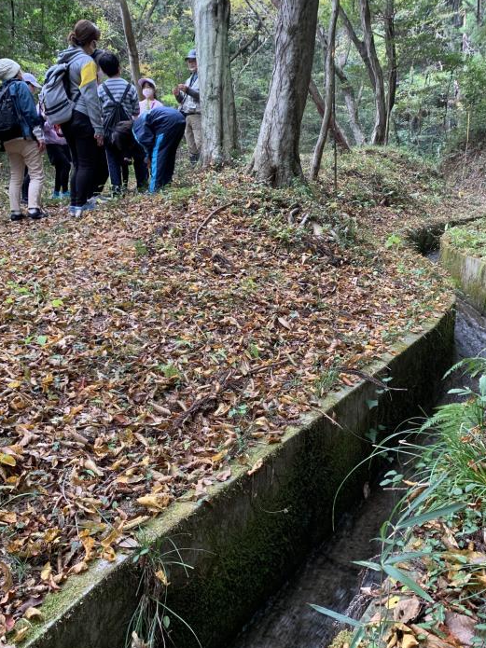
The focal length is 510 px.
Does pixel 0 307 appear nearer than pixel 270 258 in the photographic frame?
Yes

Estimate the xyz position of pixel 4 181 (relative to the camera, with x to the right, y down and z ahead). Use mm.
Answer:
(-5676, -3394, 12007)

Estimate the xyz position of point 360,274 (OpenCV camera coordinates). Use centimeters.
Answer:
(141, -60, 612)

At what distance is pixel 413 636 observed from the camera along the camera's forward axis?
6.07ft

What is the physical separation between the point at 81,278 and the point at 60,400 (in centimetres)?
181

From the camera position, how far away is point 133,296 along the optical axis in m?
4.52

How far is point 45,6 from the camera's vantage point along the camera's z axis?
11.9m

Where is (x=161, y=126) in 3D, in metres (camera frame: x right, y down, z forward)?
(-1.09, -2.67, 6.82)

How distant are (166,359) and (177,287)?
1.12m

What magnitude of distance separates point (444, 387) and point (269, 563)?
128 inches

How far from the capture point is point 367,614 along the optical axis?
2087 millimetres

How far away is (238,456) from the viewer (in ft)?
9.84

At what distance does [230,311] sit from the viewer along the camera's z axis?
4553 mm

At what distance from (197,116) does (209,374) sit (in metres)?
7.75

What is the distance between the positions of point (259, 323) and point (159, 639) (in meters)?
2.64

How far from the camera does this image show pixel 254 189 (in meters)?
6.88

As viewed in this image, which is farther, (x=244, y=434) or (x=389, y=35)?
(x=389, y=35)

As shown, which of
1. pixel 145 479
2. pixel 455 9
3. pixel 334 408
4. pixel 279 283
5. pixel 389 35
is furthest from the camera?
pixel 455 9

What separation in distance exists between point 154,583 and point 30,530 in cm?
64

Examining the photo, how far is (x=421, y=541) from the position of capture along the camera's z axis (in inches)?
90.9

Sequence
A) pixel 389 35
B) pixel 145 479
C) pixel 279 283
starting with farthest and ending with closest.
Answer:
pixel 389 35
pixel 279 283
pixel 145 479

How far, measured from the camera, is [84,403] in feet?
10.7

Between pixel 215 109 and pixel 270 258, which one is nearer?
pixel 270 258
